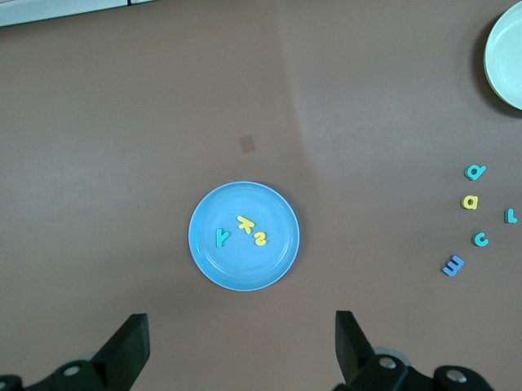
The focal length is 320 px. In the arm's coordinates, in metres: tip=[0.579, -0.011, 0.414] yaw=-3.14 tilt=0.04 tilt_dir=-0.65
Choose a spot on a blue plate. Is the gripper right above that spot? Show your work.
Blue plate: at (204, 261)
Going straight down, the gripper lands at: (265, 218)
Offset right in the image ≈ -0.112 m
Offset up in the image ≈ -0.076 m
Image right, in the arm's axes = (cos(yaw), sin(yaw)) = (cos(-3.14), sin(-3.14)) = (-1.000, -0.002)
Image up, in the arm's axes = (-sin(yaw), cos(yaw)) = (0.002, -1.000)
Move = offset right × image right + offset up × image up = -0.112 × (-1.000, -0.002) + (-0.076) × (0.002, -1.000) = (0.112, 0.076) m
Goal = tip + move = (0.579, -0.011) + (0.112, 0.076) = (0.691, 0.065) m
Length of the move = √(0.112² + 0.076²) = 0.135 m
Lined up (within 0.02 m)? 0.135 ≥ 0.02, so no
